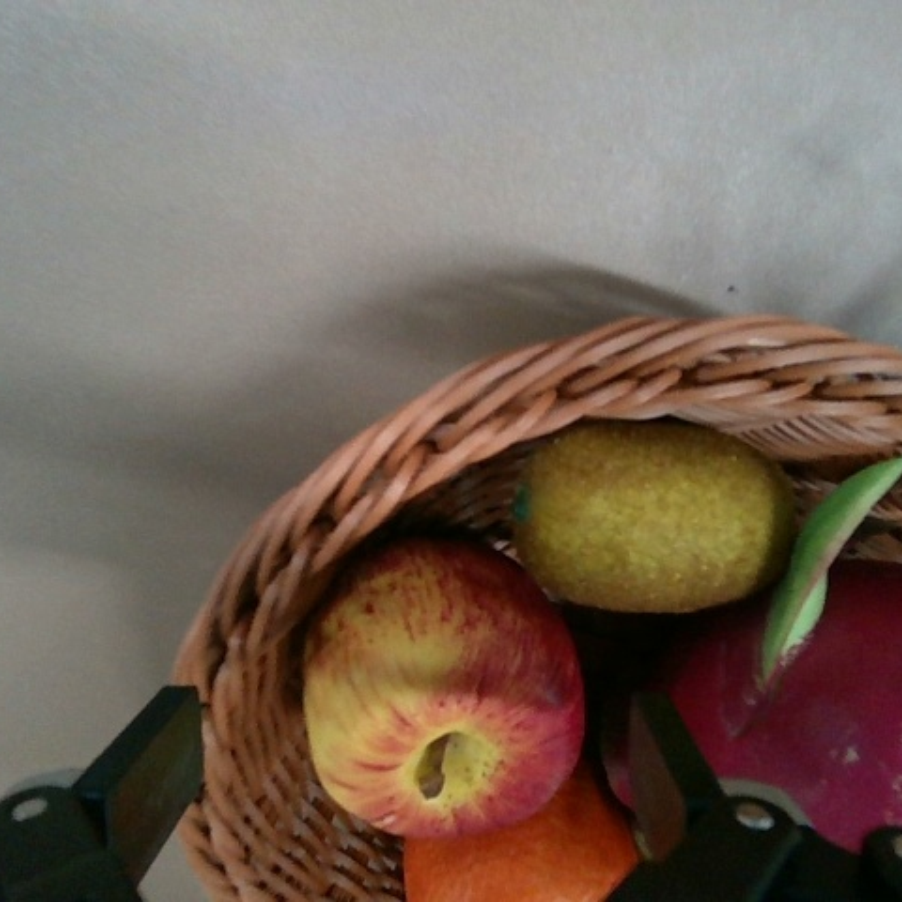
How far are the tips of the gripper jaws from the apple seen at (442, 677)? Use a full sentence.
The apple seen at (442, 677) is located 2.0 cm from the end effector's fingertips.
